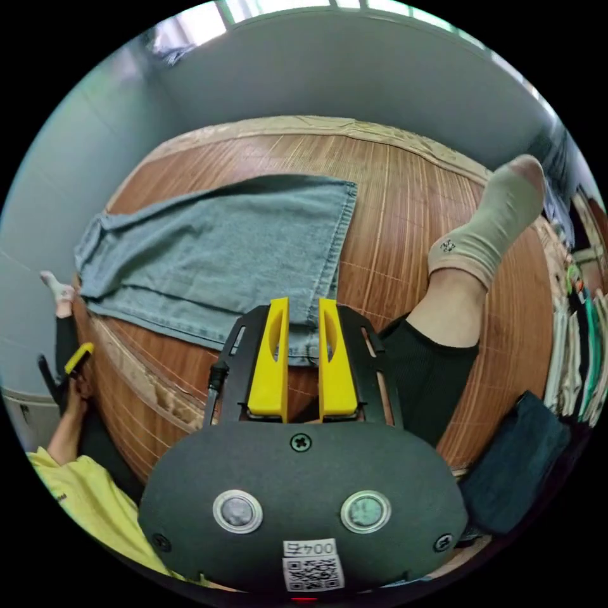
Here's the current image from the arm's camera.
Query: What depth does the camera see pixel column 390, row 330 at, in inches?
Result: 9.0 inches
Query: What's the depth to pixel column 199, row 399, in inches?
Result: 9.3 inches
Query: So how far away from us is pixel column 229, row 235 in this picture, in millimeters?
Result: 294 millimeters
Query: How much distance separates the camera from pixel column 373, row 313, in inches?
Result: 9.8 inches
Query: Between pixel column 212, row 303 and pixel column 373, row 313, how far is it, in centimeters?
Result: 25.4 centimeters
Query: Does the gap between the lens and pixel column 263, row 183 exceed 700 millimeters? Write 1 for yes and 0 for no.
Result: 0
